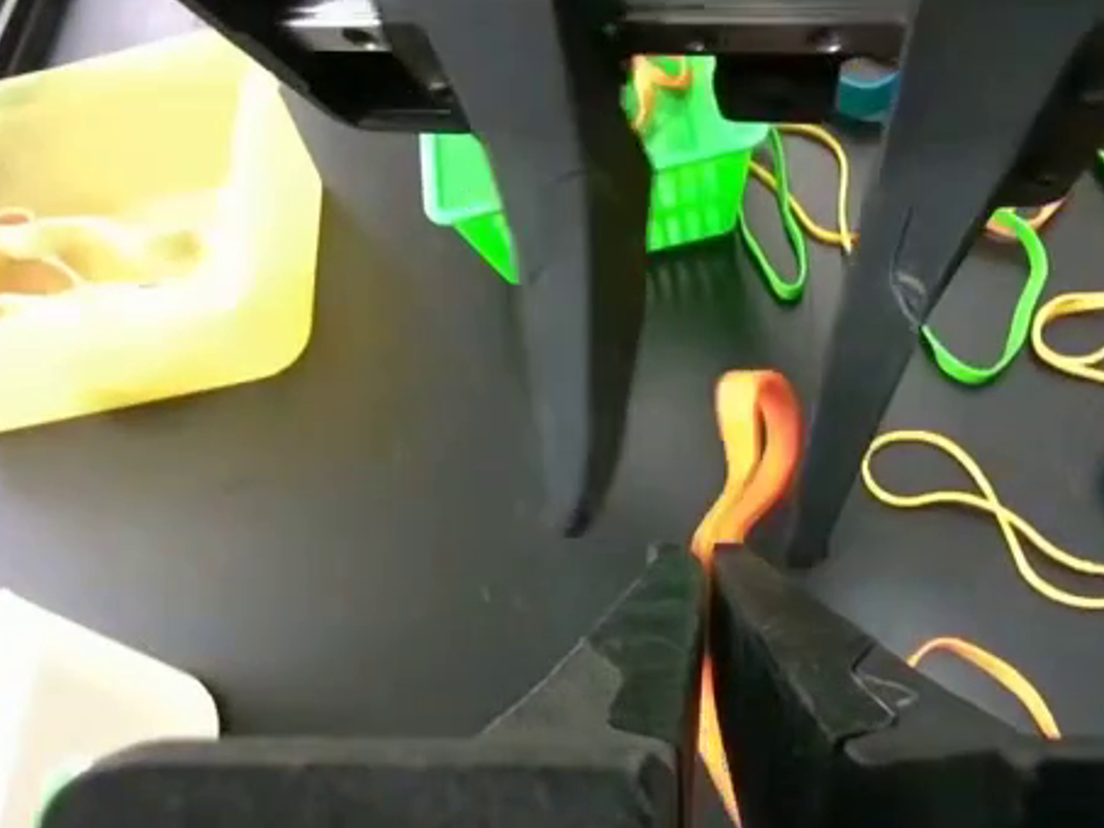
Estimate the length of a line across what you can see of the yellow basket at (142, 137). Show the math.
Physical size: about 13.8 cm
Opposite edges: (36, 73), (106, 406)
Apparent size = sqrt((106 - 36)^2 + (406 - 73)^2) = 340 px
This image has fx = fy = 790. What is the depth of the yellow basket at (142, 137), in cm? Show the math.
Depth = focal length * physical size / apparent size = 790 * 13.8 / 340 = 32.1 cm
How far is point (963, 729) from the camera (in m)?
0.059
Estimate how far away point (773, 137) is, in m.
0.316
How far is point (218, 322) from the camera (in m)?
0.269
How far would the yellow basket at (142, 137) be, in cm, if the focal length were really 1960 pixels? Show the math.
Depth = focal length * physical size / apparent size = 1960 * 13.8 / 340 = 79.6 cm
